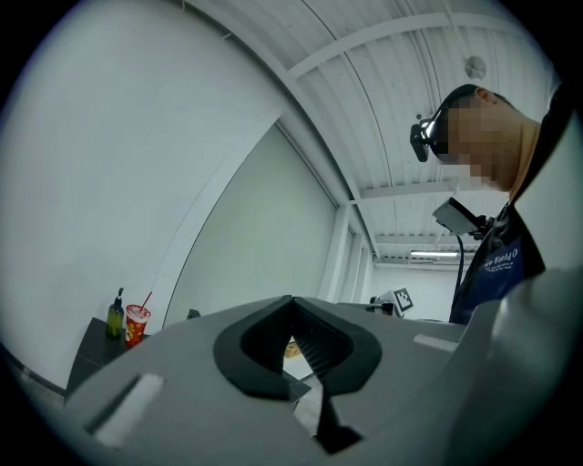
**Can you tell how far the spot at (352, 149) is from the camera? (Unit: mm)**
1525 millimetres.

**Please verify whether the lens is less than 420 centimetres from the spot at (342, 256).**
Yep.

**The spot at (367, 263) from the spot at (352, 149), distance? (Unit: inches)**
113.3 inches.

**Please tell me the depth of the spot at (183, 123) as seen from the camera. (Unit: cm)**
49.3 centimetres.

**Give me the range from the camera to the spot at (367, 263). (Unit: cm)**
329.4 centimetres.

